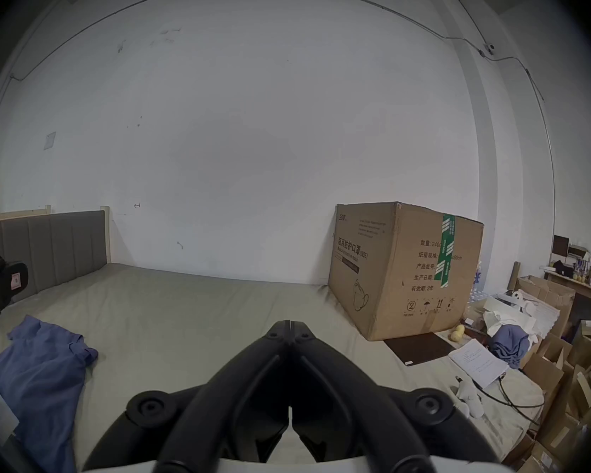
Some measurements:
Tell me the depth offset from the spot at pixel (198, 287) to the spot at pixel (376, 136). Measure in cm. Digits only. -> 23.9
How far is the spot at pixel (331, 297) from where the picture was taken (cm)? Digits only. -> 101.5
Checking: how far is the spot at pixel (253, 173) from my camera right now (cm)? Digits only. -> 109.4
